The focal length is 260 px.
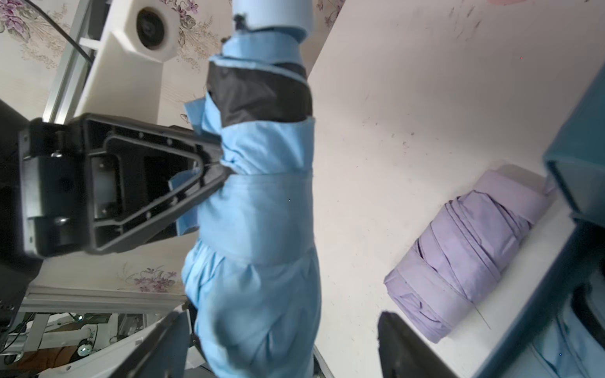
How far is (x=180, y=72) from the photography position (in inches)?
19.34

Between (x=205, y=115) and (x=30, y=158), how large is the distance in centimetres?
8.5

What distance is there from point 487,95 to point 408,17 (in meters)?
0.188

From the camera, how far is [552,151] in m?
0.081

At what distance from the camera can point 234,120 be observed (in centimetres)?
10.3

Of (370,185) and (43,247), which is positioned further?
(370,185)

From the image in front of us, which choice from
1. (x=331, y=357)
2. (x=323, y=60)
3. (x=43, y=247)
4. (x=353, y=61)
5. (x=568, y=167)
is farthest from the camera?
(x=323, y=60)

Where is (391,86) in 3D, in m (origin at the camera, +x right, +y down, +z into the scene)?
(0.131, -0.144, 0.402)

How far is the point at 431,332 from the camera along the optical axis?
266 mm

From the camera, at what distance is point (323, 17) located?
599mm

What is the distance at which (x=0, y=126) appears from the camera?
139 millimetres

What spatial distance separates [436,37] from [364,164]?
0.609 ft

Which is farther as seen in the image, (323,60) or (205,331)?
(323,60)

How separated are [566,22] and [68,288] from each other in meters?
0.893

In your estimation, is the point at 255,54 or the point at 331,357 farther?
the point at 331,357

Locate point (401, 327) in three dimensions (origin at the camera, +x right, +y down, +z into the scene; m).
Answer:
(0.031, 0.040, 0.088)

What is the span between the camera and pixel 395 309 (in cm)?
31.8

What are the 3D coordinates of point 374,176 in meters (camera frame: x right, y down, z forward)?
(0.099, -0.018, 0.382)

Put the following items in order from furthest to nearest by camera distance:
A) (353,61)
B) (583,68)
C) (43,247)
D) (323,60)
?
1. (323,60)
2. (353,61)
3. (583,68)
4. (43,247)

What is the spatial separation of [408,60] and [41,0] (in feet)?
1.816

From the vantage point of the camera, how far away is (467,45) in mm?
340

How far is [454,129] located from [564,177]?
0.868ft

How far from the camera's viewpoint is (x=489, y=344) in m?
0.258
